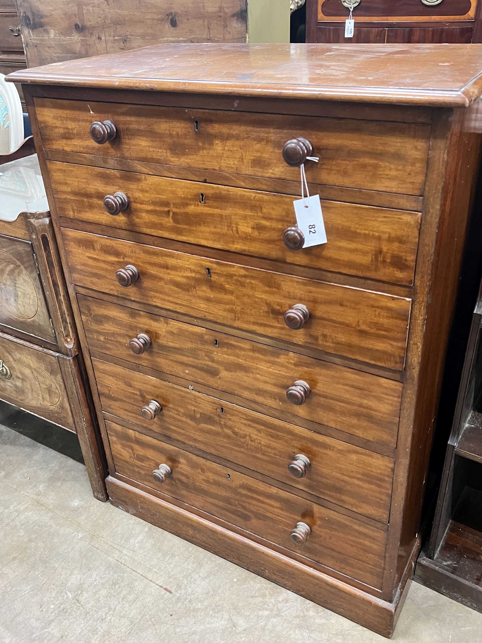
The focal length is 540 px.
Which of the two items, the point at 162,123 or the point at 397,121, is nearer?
the point at 397,121

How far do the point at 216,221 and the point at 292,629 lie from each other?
1032mm

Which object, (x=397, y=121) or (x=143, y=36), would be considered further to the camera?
(x=143, y=36)

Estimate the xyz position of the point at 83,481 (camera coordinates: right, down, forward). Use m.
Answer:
(-0.53, 0.54, 1.85)

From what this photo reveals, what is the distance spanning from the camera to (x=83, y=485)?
1.83 m

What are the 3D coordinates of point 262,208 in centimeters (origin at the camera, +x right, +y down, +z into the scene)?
(4, -21, 103)

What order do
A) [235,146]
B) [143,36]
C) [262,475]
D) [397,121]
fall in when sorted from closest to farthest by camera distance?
[397,121] → [235,146] → [262,475] → [143,36]

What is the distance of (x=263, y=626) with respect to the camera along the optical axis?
1.38 m

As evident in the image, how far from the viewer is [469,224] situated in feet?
3.90

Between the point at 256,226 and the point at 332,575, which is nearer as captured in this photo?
the point at 256,226

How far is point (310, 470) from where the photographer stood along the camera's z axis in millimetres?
1262

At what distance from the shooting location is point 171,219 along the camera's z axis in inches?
46.1

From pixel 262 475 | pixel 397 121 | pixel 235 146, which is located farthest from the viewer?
pixel 262 475

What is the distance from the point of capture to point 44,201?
1600 mm

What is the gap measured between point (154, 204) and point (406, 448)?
0.73 m

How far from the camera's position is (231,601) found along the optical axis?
1.45 metres

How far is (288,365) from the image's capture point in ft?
3.85

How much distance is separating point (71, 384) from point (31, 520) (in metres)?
0.48

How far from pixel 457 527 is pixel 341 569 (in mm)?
397

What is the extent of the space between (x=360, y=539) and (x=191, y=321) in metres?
0.65

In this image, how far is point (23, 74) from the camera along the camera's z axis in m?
1.19

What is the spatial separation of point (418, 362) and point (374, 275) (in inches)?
7.3

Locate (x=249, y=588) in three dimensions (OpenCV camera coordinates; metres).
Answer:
(0.02, 0.72, 1.48)
